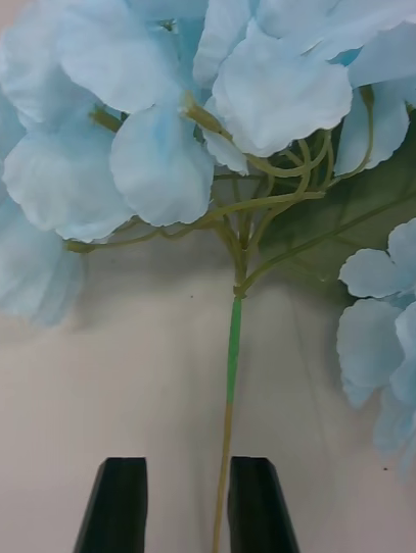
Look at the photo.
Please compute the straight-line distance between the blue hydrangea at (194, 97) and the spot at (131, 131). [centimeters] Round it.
approximately 2 cm
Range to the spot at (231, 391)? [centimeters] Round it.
approximately 18 cm
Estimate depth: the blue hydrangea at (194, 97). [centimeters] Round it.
approximately 10 cm
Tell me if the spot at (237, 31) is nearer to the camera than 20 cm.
yes
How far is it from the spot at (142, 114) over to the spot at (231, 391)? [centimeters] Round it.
approximately 13 cm
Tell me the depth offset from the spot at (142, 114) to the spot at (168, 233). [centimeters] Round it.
approximately 8 cm
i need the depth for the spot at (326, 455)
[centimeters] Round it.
approximately 20 cm
